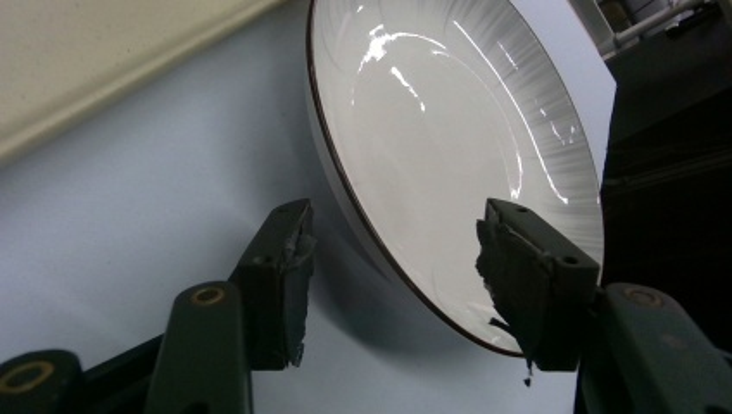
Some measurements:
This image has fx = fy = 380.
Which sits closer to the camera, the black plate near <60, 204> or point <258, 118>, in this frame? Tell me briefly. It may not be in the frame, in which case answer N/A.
N/A
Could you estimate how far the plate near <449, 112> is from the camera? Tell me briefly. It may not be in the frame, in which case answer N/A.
The depth is 18.9 centimetres.
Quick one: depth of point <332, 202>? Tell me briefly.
Point <332, 202> sits about 13.8 centimetres away.
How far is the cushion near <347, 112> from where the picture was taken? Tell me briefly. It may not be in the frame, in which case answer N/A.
N/A
